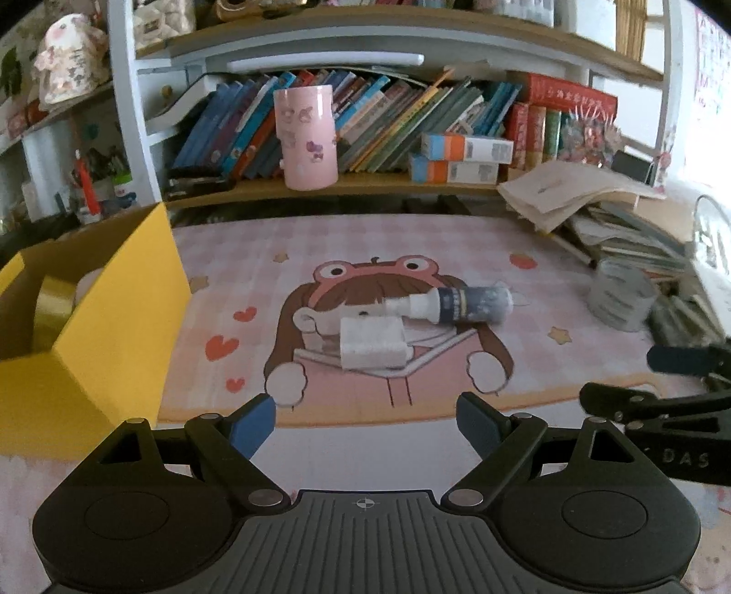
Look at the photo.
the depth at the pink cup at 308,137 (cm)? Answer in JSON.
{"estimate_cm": 43.5}
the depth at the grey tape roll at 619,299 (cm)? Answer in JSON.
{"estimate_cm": 28.0}
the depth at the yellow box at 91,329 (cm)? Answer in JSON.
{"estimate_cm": 15.7}
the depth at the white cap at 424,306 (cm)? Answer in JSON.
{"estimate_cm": 29.2}
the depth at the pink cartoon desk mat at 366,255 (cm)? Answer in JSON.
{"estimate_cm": 40.7}
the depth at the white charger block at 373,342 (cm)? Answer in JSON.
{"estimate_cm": 25.5}
